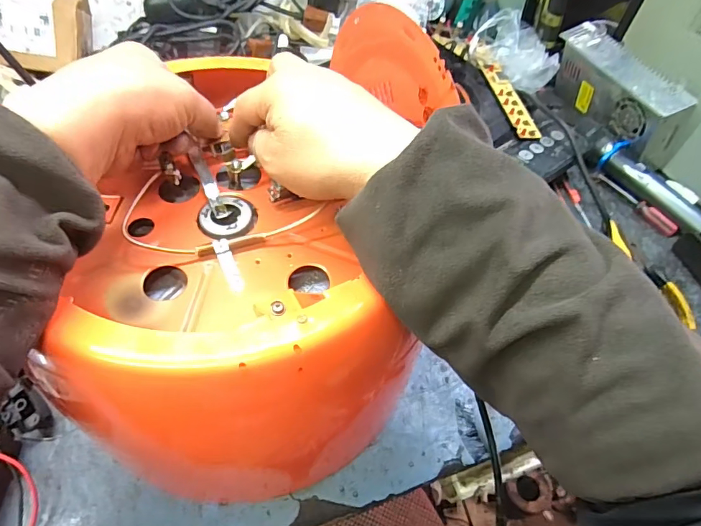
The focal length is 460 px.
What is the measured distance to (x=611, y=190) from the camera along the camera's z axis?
2.228 feet

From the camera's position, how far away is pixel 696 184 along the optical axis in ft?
2.254

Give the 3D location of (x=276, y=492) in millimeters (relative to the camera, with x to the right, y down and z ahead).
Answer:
(-65, 200, 383)

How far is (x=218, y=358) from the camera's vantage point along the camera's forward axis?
22.8cm

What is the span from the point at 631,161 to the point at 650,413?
56.1 centimetres

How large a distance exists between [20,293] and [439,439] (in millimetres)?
359

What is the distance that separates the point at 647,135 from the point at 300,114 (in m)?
0.574

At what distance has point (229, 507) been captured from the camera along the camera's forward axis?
37.4cm

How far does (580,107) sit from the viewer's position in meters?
0.741

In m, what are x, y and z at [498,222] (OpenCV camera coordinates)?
(0.075, -0.020, 0.237)

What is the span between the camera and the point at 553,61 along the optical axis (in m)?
0.673

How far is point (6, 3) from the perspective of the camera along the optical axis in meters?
0.618

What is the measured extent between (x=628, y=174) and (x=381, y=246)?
56.8cm

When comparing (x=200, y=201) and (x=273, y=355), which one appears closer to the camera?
(x=273, y=355)

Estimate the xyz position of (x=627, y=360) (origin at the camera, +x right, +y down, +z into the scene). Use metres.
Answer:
(0.133, 0.047, 0.223)

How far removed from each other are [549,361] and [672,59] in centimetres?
64.3

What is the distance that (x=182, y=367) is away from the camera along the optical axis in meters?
0.227

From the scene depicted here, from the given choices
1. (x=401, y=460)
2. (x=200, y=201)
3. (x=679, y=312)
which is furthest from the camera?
(x=679, y=312)

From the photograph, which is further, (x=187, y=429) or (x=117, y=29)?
(x=117, y=29)

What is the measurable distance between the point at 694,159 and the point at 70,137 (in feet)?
2.529

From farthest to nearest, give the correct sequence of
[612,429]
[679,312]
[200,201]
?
[679,312] → [200,201] → [612,429]

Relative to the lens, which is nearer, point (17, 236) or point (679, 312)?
point (17, 236)

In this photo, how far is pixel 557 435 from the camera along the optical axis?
0.239 m
